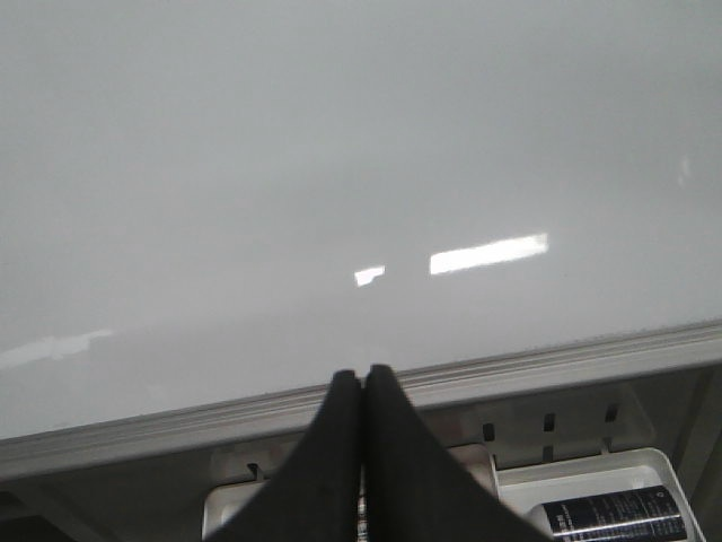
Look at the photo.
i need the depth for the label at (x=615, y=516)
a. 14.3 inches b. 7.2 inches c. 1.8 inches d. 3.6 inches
a

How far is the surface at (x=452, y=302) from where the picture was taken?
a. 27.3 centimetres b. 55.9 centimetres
a

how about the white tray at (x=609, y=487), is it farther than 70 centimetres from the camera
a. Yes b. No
b

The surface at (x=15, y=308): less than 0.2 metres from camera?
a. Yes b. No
b

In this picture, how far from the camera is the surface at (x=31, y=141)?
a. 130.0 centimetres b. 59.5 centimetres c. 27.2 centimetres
c

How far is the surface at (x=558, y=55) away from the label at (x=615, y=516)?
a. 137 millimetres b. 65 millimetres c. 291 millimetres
c

